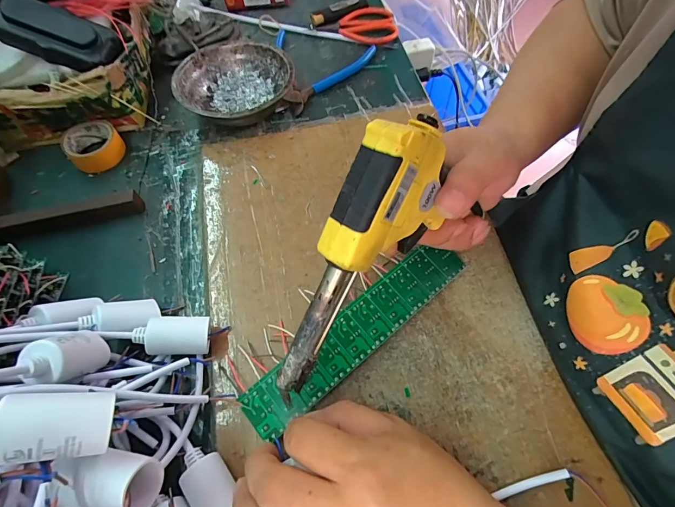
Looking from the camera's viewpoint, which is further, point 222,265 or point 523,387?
point 222,265

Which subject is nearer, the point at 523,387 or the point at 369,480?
the point at 369,480

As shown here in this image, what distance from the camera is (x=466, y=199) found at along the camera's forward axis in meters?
0.222

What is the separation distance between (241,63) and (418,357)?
1.282ft

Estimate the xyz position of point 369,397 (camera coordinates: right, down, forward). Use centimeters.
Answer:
(2.4, 10.6, 27.5)

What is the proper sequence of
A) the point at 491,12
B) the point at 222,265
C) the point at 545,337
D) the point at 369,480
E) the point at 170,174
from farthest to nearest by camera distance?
the point at 491,12 → the point at 170,174 → the point at 222,265 → the point at 545,337 → the point at 369,480

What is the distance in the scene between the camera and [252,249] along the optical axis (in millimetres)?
338

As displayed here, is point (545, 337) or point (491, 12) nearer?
point (545, 337)

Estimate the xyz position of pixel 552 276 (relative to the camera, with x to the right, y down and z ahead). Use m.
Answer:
(0.161, 0.017, 0.278)

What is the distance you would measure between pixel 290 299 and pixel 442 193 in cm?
15.5

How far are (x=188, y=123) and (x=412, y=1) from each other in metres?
0.429

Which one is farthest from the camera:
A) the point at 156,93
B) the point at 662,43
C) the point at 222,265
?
the point at 156,93

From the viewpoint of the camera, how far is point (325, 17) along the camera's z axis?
505mm

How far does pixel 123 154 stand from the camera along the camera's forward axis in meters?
0.402

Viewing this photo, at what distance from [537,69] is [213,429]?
38.8cm

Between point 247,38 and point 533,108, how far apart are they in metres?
0.387

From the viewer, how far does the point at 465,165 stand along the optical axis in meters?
0.231

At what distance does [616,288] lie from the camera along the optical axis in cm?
24.0

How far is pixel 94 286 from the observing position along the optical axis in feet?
1.091

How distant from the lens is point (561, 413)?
264mm

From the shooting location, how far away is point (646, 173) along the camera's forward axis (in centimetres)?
22.2

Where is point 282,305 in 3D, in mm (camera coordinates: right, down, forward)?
(-46, 43, 311)

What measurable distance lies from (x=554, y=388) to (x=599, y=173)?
0.505ft
